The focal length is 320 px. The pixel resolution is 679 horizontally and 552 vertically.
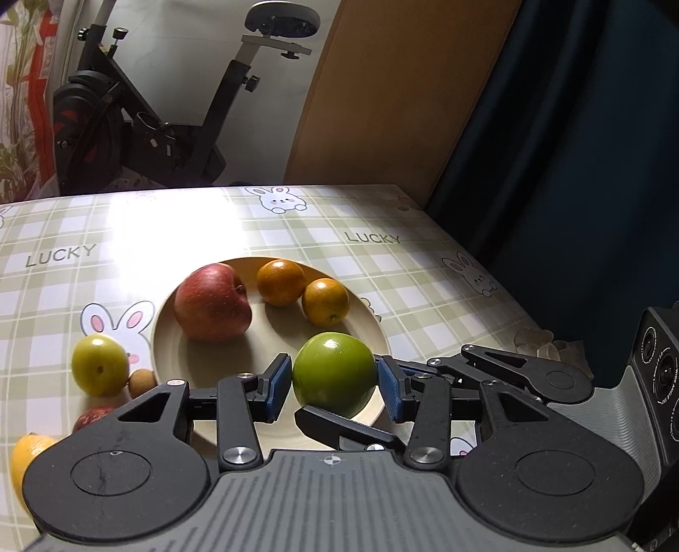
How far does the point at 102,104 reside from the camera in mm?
698

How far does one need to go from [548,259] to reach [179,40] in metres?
1.36

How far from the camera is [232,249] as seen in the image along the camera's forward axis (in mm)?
347

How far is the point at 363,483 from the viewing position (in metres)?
0.05

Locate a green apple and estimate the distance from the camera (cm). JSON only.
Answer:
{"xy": [335, 374], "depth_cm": 14.2}

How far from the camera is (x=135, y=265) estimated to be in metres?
0.28

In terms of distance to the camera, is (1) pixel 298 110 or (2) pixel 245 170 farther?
(2) pixel 245 170

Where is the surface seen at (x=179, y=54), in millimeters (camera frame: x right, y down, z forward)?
(-595, -904, 874)

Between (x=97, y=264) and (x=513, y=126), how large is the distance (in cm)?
67.8

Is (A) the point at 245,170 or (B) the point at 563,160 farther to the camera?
(A) the point at 245,170

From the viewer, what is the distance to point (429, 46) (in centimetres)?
44.4

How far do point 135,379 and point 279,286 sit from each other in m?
0.15

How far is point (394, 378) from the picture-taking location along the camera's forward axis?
0.12m

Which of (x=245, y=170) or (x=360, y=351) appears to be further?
(x=245, y=170)

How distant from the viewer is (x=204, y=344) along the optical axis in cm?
24.3

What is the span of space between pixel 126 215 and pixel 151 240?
0.07 meters

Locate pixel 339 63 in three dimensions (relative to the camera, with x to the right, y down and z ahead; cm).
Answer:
(1.1, -41.2, 47.9)

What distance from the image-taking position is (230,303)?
0.733ft

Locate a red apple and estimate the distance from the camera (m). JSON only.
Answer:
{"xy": [211, 302], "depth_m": 0.216}
